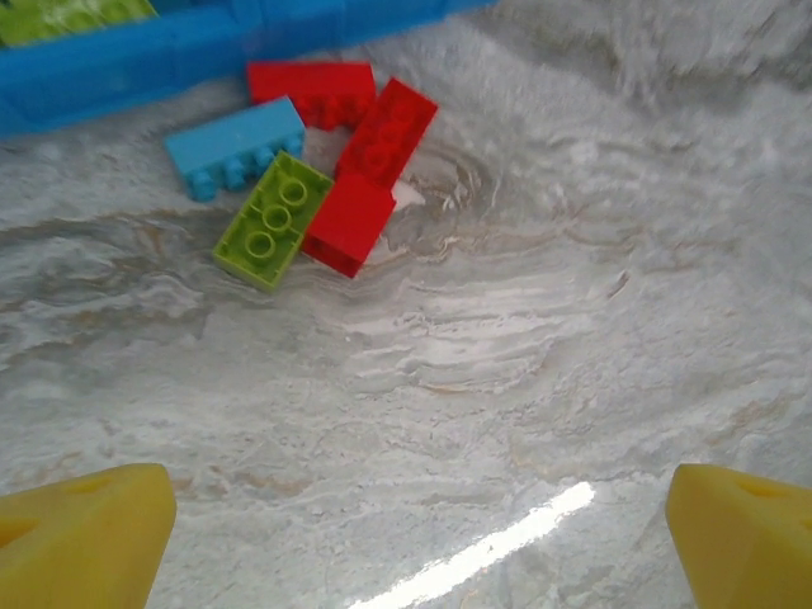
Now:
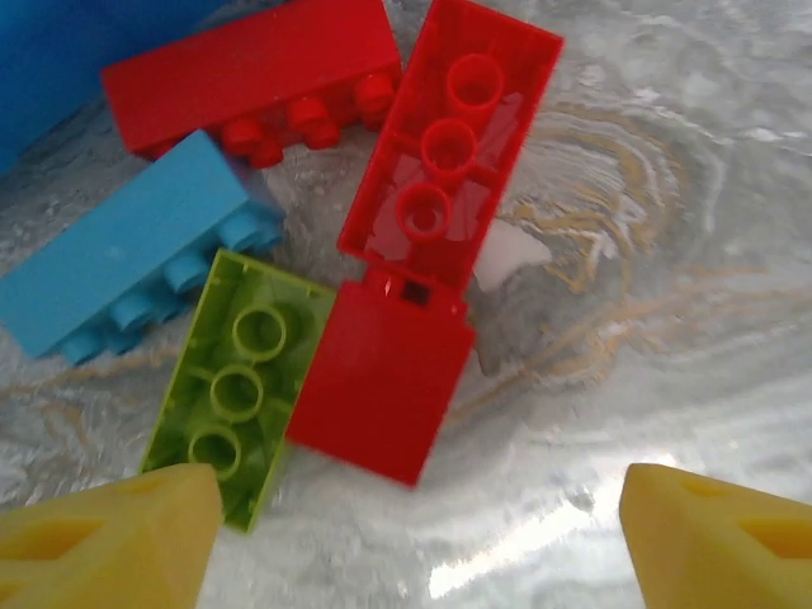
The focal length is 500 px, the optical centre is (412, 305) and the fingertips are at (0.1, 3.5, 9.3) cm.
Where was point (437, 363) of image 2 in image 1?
[380, 211]
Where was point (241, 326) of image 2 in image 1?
[284, 188]
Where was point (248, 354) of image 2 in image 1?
[286, 201]
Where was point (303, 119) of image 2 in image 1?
[331, 107]
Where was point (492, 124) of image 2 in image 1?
[407, 135]
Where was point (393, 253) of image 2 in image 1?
[359, 173]
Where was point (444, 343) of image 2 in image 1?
[383, 203]
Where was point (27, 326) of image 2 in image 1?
[183, 154]
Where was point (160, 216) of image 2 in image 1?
[262, 125]
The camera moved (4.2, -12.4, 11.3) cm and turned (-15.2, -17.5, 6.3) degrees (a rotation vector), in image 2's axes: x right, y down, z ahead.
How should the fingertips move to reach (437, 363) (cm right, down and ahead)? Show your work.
Same point in image 1: (380, 211)
Lens distortion: small
Corrected for the turn = (380, 211) rotated by (15.2, 17.5, -6.3) degrees = (520, 53)
Disparity in y = 53 − 363 = -310 px
Pixels from centre = 53 − 305 = -252 px
Depth = (focal length × move down − pixels from centre × move ahead) ÷ disparity = (500 × (-12.4) − (-252) × 11.3) ÷ (-310) = (-6200 − (-2847.6)) ÷ (-310) = -3352.4 ÷ (-310) = 10.8 cm
Right of the camera = (x − centre x) × depth ÷ focal length = (437 − 412) × 10.8 ÷ 500 = 0.5 cm
Down from the camera = (y − centre y) × depth ÷ focal length = (363 − 305) × 10.8 ÷ 500 = 1.3 cm
From the fingertips = (right, down, depth) − fingertips = (0.5, 1.3, 10.8) − (0.1, 3.5, 9.3) = (0.4, -2.2, 1.5) cm
Is that point where the fingertips would close? no
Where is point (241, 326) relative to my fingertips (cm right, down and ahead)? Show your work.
Same point in image 1: (284, 188)
Lens distortion: small
Corrected for the turn = (284, 188) rotated by (15.2, 17.5, -6.3) degrees = (415, 50)
Disparity in y = 50 − 326 = -276 px
Pixels from centre = 50 − 305 = -255 px
Depth = (focal length × move down − pixels from centre × move ahead) ÷ disparity = (500 × (-12.4) − (-255) × 11.3) ÷ (-276) = (-6200 − (-2881.5)) ÷ (-276) = -3318.5 ÷ (-276) = 12.0 cm
Right of the camera = (x − centre x) × depth ÷ focal length = (241 − 412) × 12.0 ÷ 500 = -4.1 cm
Down from the camera = (y − centre y) × depth ÷ focal length = (326 − 305) × 12.0 ÷ 500 = 0.5 cm
From the fingertips = (right, down, depth) − fingertips = (-4.1, 0.5, 12.0) − (0.1, 3.5, 9.3) = (-4.2, -3.0, 2.7) cm
Is that point where the fingertips would close? no
